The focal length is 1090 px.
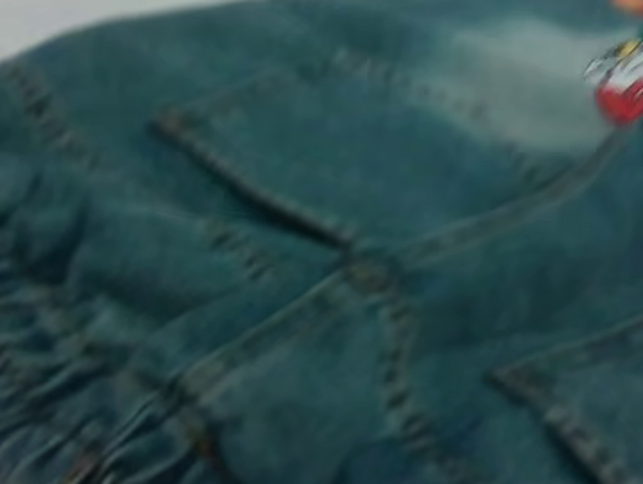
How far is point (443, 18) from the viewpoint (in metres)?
0.512

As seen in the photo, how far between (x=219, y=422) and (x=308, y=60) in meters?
0.212

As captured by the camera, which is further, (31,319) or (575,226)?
(575,226)

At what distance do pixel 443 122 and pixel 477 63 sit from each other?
55mm

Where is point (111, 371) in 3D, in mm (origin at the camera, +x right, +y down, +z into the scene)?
(-53, 33, 272)

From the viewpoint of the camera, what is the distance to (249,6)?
0.451 metres

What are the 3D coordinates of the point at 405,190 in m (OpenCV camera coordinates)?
(0.030, -0.018, 0.390)

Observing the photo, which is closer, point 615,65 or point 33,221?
point 33,221

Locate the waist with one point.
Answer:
(36,400)

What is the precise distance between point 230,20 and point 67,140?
0.382 feet

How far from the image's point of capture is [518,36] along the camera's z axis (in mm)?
516

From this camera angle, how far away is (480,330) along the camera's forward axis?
0.333 metres

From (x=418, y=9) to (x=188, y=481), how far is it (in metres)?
0.315

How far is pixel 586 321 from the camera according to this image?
354 millimetres

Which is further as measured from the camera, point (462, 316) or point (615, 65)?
point (615, 65)

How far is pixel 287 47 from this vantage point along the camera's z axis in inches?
17.37

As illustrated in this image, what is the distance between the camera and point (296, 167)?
38.3cm

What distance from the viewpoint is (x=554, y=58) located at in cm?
50.5
